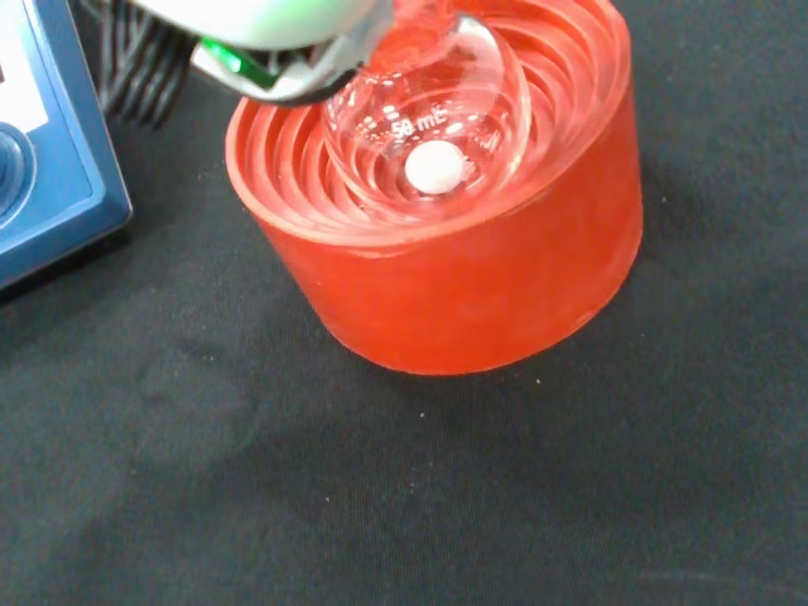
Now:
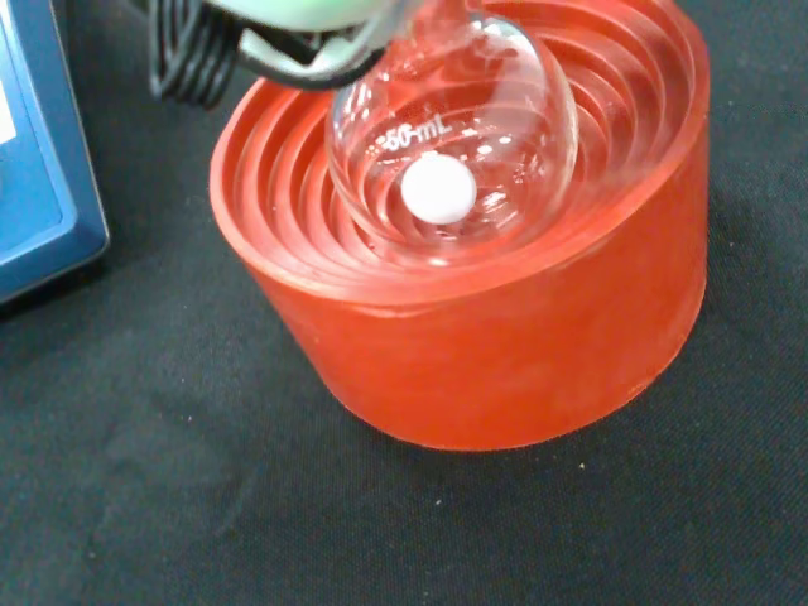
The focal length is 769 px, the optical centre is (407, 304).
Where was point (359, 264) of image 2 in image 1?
[352, 220]
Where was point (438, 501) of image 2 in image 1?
[422, 414]
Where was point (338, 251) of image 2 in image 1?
[335, 211]
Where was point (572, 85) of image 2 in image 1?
[527, 68]
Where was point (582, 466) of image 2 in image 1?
[538, 381]
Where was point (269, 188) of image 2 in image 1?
[275, 159]
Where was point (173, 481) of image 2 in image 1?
[200, 409]
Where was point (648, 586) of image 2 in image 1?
[588, 469]
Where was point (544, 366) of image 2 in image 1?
[504, 297]
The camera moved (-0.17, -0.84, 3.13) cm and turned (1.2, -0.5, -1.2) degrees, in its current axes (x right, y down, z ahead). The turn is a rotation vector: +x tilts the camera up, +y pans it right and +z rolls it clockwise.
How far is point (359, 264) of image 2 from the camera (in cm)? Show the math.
In image 1: (352, 220)
Lens distortion: small
With the camera's turn undone = (352, 220) rotated by (-1.2, 0.5, 1.2) degrees = (360, 235)
Disparity in y = 235 - 264 = -29 px
Pixels from centre = 235 - 304 = -69 px
Depth = (focal length * move down - pixels from centre * move ahead) / disparity = (769 * (-0.84) - (-69) * 3.13) / (-29) = (-645.96 - (-215.97)) / (-29) = -429.99 / (-29) = 14.8 cm
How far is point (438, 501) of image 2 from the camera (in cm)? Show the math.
In image 1: (422, 414)
Lens distortion: small
With the camera's turn undone = (422, 414) rotated by (-1.2, 0.5, 1.2) degrees = (426, 431)
Disparity in y = 431 - 501 = -70 px
Pixels from centre = 431 - 304 = 127 px
Depth = (focal length * move down - pixels from centre * move ahead) / disparity = (769 * (-0.84) - 127 * 3.13) / (-70) = (-645.96 - 397.51) / (-70) = -1043.47 / (-70) = 14.9 cm
